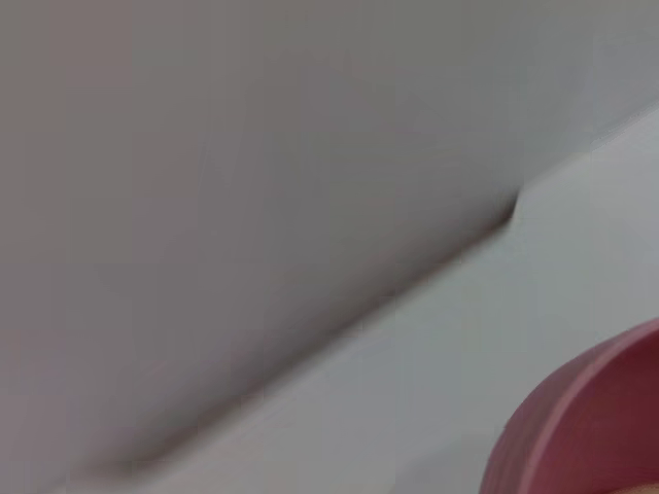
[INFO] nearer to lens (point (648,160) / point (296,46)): Point (296,46)
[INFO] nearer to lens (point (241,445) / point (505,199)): Point (241,445)
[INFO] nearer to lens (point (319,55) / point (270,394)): Point (319,55)
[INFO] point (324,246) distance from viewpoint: 41 cm
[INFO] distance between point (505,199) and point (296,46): 27 cm
